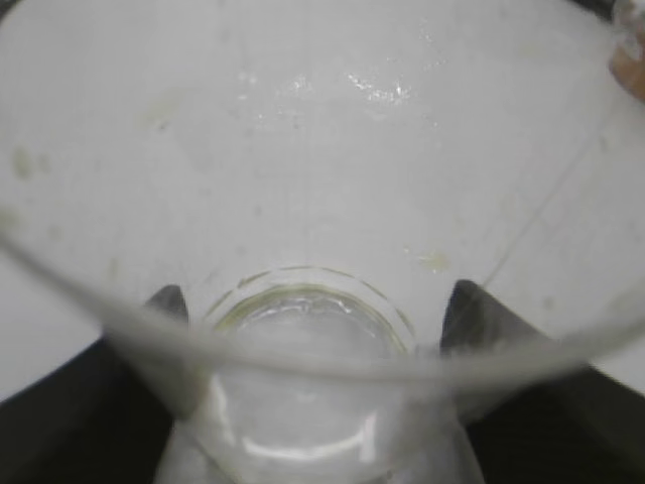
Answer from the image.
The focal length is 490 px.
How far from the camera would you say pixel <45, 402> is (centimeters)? 7.2cm
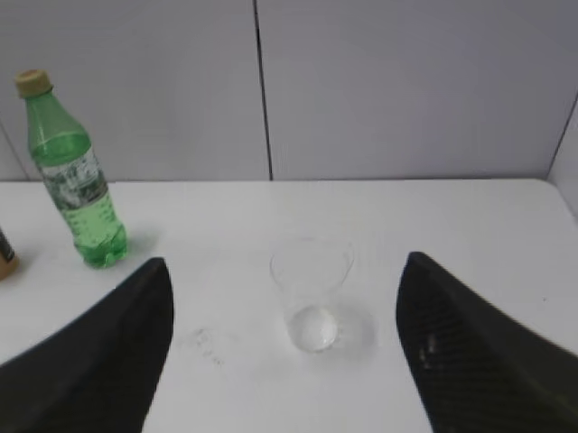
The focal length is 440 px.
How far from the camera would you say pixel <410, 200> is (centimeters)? 60.4cm
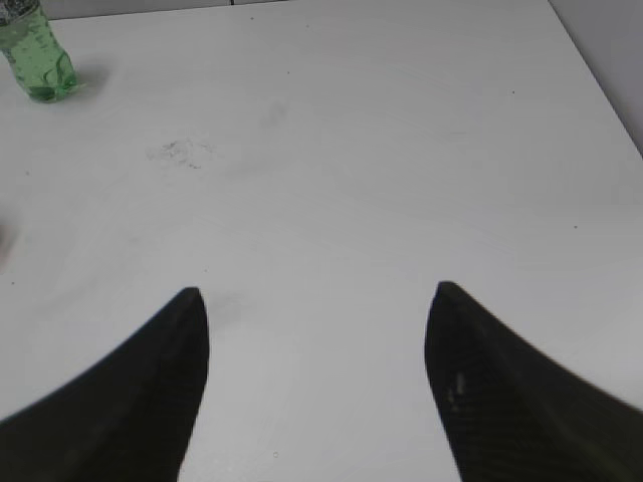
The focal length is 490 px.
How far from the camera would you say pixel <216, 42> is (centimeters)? 60.1cm
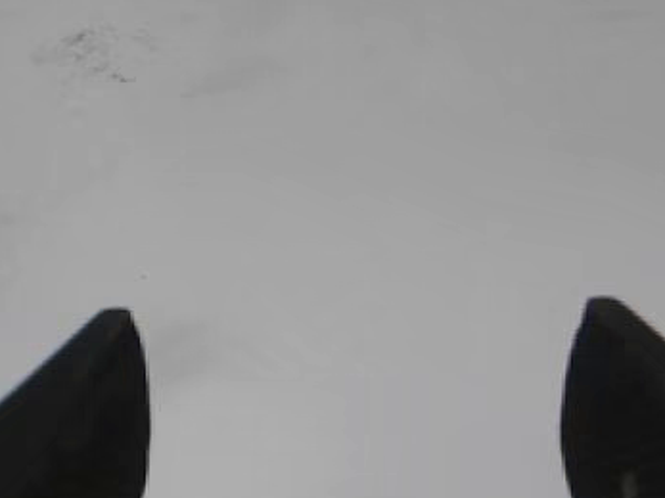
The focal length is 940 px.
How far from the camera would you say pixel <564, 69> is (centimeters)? 44.6cm
